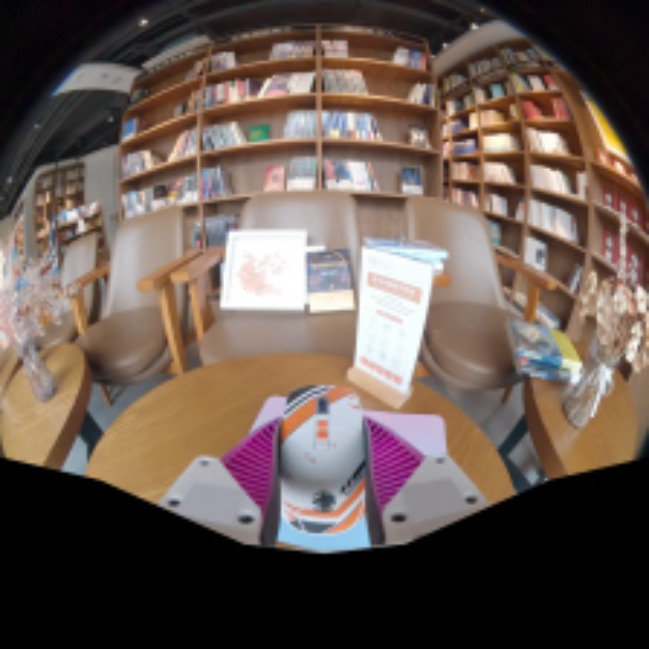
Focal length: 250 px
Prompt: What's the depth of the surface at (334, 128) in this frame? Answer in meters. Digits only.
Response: 1.29

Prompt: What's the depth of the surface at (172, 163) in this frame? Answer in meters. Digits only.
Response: 1.33

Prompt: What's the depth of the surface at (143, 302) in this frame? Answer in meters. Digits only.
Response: 0.88

